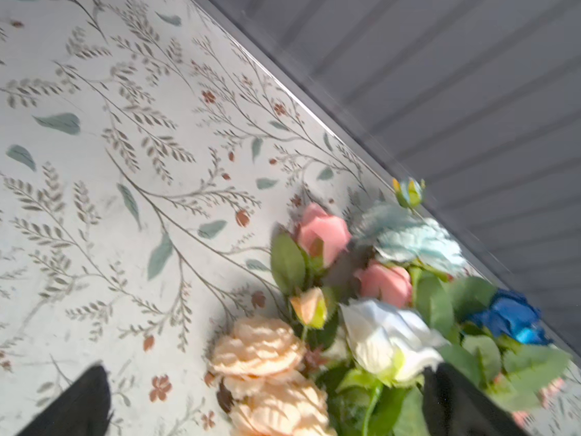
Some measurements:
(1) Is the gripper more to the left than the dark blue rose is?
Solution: Yes.
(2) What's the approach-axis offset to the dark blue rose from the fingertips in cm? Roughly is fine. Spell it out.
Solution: Sixteen centimetres.
